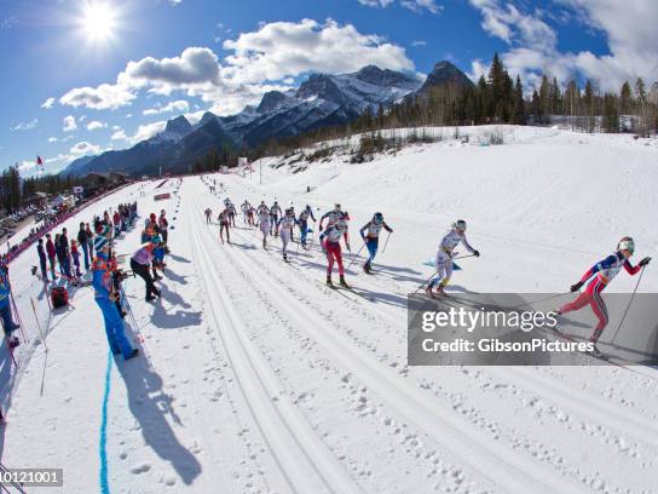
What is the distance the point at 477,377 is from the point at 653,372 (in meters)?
2.91

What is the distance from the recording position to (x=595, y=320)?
8227 mm

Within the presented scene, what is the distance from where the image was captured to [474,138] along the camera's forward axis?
5249cm

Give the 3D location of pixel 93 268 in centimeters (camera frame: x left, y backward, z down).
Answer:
(439, -746, 40)

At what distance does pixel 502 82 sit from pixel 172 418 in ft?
278

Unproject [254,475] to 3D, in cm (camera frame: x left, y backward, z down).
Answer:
(85, -451, 262)

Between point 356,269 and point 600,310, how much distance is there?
748 cm

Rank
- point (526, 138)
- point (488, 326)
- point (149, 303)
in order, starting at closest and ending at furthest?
point (488, 326) → point (149, 303) → point (526, 138)

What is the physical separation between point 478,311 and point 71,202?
272 feet

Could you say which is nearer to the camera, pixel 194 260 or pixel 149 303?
pixel 149 303

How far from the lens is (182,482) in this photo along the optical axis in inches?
177

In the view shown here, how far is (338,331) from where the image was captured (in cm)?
817

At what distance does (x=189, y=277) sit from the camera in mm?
13320

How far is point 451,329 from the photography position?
810 cm

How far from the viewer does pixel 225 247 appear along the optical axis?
18570 mm

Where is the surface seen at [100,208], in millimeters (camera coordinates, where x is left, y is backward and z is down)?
(30096, -52674, -5037)

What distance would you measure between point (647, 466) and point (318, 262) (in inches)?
451

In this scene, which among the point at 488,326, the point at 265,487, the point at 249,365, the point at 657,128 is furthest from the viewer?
the point at 657,128

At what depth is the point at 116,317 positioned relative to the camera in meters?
7.54

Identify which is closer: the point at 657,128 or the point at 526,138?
the point at 526,138

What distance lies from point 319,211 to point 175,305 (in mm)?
22626

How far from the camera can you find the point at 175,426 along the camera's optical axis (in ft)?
17.8

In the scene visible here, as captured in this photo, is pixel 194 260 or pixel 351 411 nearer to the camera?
pixel 351 411
